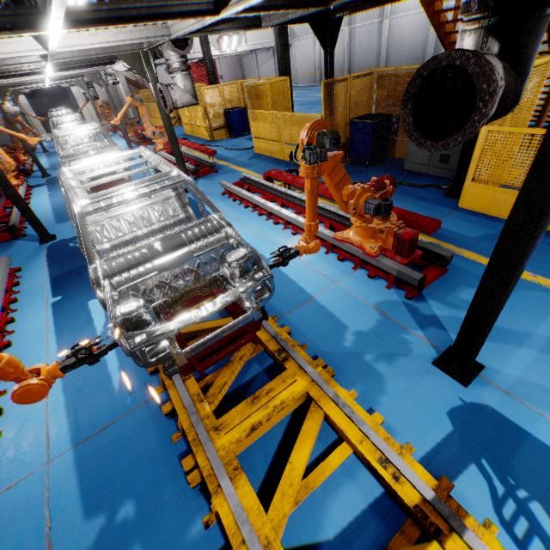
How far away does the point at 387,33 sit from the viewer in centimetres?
2162

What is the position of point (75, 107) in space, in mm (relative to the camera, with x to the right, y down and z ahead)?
(-22342, -18690, 30750)

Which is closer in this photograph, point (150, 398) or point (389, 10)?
point (150, 398)

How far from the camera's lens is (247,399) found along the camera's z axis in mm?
2783

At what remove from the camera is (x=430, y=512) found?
6.40 feet

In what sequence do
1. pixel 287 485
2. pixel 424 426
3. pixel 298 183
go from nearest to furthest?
pixel 287 485
pixel 424 426
pixel 298 183

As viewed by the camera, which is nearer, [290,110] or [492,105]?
[492,105]

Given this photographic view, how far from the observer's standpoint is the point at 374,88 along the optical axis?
316 inches

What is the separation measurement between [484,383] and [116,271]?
4064 mm

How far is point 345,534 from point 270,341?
70.6 inches

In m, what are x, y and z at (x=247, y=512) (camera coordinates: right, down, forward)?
(-0.20, 1.80, 2.08)

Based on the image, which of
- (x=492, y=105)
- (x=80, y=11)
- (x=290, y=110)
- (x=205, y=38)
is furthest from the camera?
(x=205, y=38)

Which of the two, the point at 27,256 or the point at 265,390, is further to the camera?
the point at 27,256

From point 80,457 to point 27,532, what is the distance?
1.88ft

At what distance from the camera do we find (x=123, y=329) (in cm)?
279

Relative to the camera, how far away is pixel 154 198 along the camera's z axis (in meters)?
5.34

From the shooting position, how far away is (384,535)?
2045mm

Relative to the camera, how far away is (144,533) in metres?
2.24

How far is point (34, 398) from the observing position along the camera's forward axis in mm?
2357

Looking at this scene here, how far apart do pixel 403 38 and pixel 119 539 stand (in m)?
29.8

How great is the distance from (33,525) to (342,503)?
2660mm

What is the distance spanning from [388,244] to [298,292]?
151 centimetres

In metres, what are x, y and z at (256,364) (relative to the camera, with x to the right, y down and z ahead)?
(-0.22, 1.09, 3.34)
